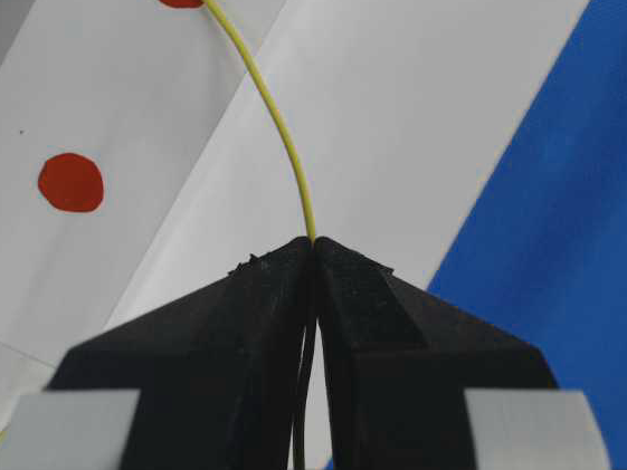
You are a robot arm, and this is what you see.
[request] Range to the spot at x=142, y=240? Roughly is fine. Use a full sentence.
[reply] The distance between the camera and the spot at x=142, y=240 comes out to 19 centimetres.
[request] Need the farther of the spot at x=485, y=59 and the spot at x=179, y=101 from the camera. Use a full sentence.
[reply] Looking at the spot at x=485, y=59 and the spot at x=179, y=101, the one further back is the spot at x=485, y=59.
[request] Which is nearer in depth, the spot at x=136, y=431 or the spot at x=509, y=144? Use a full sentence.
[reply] Of the spot at x=136, y=431 and the spot at x=509, y=144, the camera is closer to the spot at x=136, y=431.
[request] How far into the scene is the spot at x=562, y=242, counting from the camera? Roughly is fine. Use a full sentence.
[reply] The spot at x=562, y=242 has a depth from the camera of 25 centimetres.
